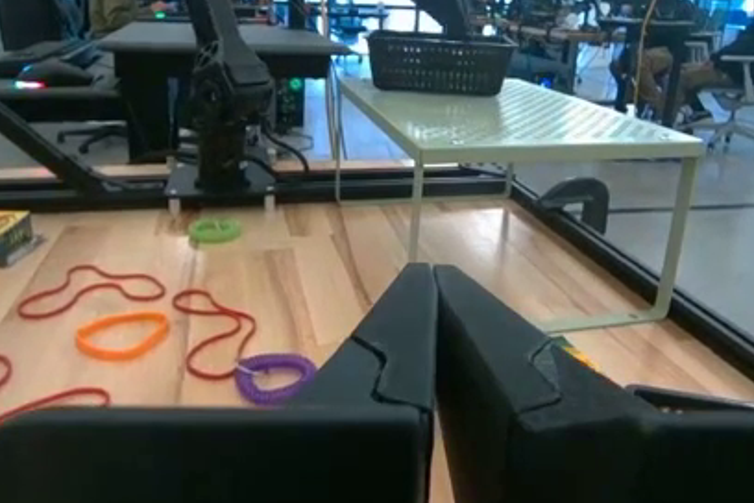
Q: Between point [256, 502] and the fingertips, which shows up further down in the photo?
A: In the photo, point [256, 502] appears further down.
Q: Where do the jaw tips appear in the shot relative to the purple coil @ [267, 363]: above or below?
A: In the shot, the jaw tips are above the purple coil @ [267, 363].
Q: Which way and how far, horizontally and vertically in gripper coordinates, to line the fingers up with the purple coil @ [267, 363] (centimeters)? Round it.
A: Shift 9 cm to the left and 20 cm down.
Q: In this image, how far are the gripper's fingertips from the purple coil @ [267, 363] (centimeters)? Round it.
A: 33 cm, roughly.
